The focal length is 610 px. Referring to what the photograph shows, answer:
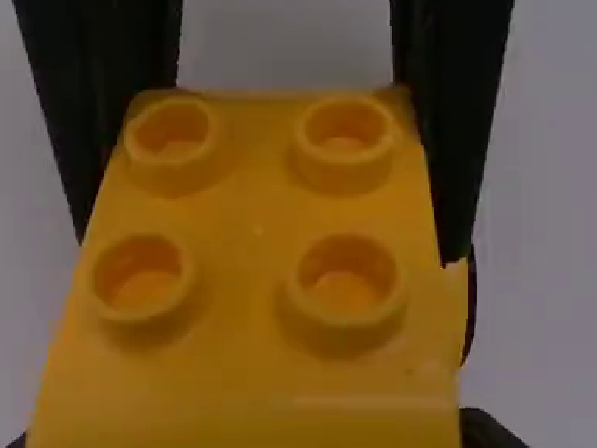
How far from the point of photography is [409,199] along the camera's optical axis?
0.212ft

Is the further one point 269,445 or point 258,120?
point 258,120

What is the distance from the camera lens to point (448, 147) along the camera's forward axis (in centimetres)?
6.9

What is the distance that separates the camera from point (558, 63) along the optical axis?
0.170 m

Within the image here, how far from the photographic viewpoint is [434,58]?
65mm

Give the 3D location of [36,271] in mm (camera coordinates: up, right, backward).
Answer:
(-10, -54, -121)

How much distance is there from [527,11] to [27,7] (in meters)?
0.161

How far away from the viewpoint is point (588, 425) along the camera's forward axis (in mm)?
108

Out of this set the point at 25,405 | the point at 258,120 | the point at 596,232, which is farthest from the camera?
the point at 596,232

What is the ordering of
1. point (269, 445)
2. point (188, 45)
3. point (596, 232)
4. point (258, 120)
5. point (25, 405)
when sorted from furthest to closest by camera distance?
point (188, 45) > point (596, 232) > point (25, 405) > point (258, 120) > point (269, 445)

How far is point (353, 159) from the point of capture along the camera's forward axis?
6.5cm

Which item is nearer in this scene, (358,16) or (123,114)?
(123,114)

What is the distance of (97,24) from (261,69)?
101mm

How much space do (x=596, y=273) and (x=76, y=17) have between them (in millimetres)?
111

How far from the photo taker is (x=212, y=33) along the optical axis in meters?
0.172

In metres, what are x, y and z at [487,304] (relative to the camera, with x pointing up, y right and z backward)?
(-0.016, 0.037, -0.122)

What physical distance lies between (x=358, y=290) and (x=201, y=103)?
29mm

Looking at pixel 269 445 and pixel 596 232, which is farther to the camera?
pixel 596 232

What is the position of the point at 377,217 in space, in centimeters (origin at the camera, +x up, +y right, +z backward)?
(0.1, 0.8, -6.3)

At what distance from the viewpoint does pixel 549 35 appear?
0.178 meters

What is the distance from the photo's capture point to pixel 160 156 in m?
0.065
